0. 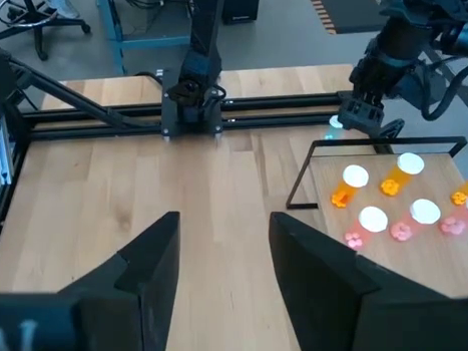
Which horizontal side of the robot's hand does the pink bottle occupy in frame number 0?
right

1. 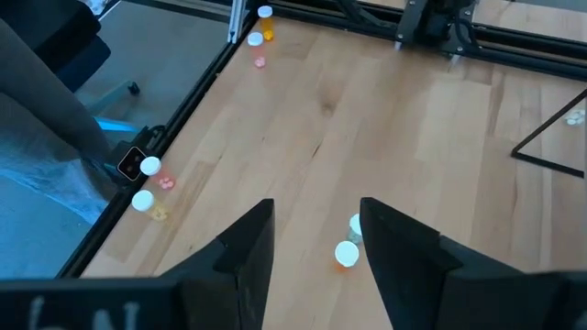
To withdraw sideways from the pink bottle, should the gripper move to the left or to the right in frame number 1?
right

